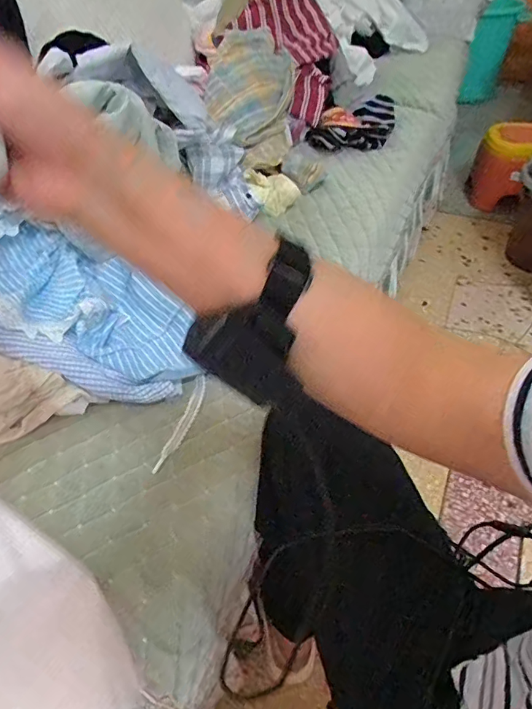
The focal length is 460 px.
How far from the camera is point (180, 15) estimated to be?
44.12 inches

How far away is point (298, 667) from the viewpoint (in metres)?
0.763

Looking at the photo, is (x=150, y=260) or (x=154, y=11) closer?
(x=150, y=260)

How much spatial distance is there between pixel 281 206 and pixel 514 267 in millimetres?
879

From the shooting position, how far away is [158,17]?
1087 millimetres

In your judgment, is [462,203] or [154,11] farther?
[462,203]

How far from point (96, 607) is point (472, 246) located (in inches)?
58.57

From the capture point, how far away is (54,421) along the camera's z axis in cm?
62.9

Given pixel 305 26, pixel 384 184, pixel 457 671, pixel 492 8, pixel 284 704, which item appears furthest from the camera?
pixel 492 8

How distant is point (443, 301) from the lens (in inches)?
54.96

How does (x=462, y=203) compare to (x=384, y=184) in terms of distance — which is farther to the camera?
(x=462, y=203)

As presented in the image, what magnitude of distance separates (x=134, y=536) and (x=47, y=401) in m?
0.221

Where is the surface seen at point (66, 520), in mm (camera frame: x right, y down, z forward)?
(-231, 192, 538)

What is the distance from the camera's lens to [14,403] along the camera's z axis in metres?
0.606

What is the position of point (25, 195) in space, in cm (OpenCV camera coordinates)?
(-12.5, -8.3, 24.2)

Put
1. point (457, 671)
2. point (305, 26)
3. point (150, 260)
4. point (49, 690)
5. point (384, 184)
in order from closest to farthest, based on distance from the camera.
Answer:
point (150, 260), point (49, 690), point (457, 671), point (384, 184), point (305, 26)

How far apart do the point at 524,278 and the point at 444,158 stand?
17.01 inches

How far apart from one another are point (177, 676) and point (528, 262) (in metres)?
1.391

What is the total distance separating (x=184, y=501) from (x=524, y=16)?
176.6 centimetres

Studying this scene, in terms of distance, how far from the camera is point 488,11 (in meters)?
1.404

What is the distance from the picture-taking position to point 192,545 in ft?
1.724

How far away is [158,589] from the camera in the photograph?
0.493m

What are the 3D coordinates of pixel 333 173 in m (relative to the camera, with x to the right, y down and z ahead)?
(0.145, -0.387, 0.994)
